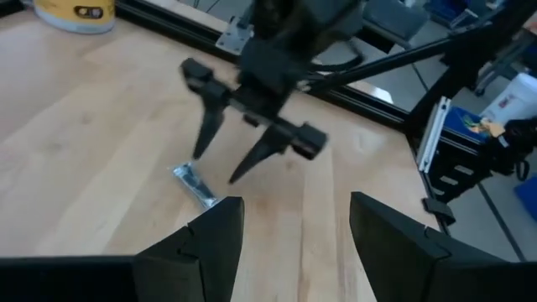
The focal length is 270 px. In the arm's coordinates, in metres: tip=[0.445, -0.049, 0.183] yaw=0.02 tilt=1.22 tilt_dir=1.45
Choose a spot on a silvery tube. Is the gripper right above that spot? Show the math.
Silvery tube: pixel (195, 186)
Going straight down, the gripper lands: below the picture
Gap right in the picture: about -0.037 m
Gap up in the picture: about 0.140 m
Picture right, in the arm's axes = (cos(yaw), sin(yaw)) = (cos(0.02), sin(0.02)) = (1.000, 0.020)
Picture up, in the arm's axes = (-sin(yaw), cos(yaw)) = (-0.020, 1.000)
Move = gap right * picture right + gap up * picture up = -0.037 * (1.000, 0.020) + 0.140 * (-0.020, 1.000) = (-0.040, 0.139) m
New position = tip + move = (0.445, -0.049) + (-0.040, 0.139) = (0.405, 0.090) m
Length of the move = sqrt((-0.040)^2 + 0.139^2) = 0.145 m
Lined up (within 0.02 m)? 0.145 >= 0.02, so no
